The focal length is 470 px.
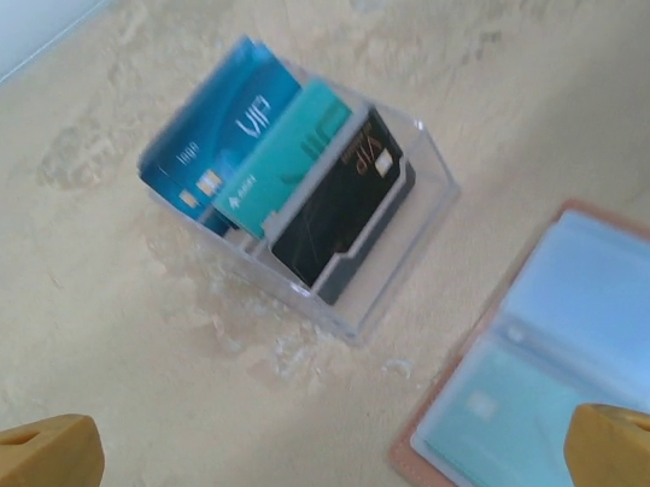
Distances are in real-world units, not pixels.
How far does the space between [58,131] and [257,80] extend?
0.230 meters

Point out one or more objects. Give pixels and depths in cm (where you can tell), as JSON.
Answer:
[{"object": "clear stand", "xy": [408, 230]}, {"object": "open card holder", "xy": [571, 369], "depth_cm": 20.0}]

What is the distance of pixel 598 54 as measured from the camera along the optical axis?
0.922 ft

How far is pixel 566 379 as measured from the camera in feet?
0.654

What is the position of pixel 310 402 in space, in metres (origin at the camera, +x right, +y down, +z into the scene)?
(-0.007, 0.079, 0.231)

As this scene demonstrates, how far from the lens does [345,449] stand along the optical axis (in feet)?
0.709

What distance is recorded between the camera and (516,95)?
283mm

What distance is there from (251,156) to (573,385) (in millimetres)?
180

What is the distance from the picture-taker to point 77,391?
0.268 metres

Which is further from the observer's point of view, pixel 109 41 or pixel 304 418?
pixel 109 41

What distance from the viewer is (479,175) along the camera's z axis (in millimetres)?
265

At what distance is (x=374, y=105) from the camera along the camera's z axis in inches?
9.23

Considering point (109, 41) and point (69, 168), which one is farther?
point (109, 41)

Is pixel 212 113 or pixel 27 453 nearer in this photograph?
pixel 27 453

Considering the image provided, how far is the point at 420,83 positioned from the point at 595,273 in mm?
161

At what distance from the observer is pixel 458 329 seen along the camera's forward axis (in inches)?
8.99

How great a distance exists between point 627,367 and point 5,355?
1.136 ft

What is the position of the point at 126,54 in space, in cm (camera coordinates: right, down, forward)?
(-17.3, -16.4, 41.0)
